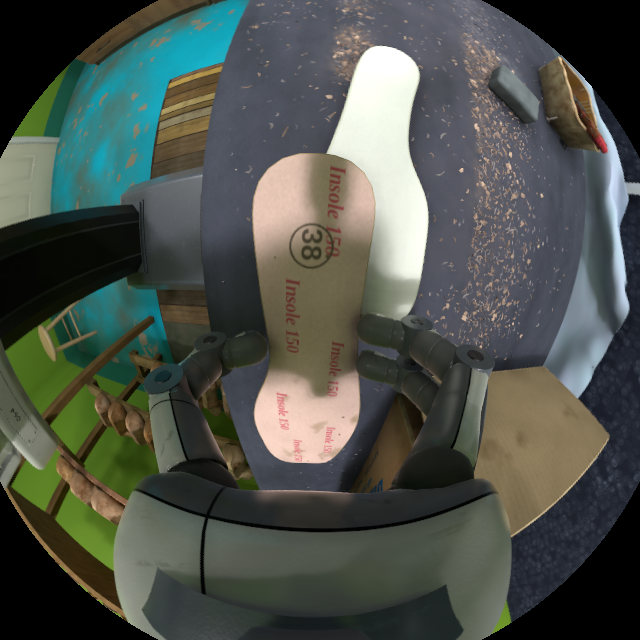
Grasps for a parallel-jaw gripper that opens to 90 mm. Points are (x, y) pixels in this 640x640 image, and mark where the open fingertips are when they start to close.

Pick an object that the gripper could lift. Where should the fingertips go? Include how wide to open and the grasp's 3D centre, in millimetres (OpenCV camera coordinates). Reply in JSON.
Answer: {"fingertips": [[479, 65], [535, 129]], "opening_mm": 82, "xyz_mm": [179, -209, 60]}

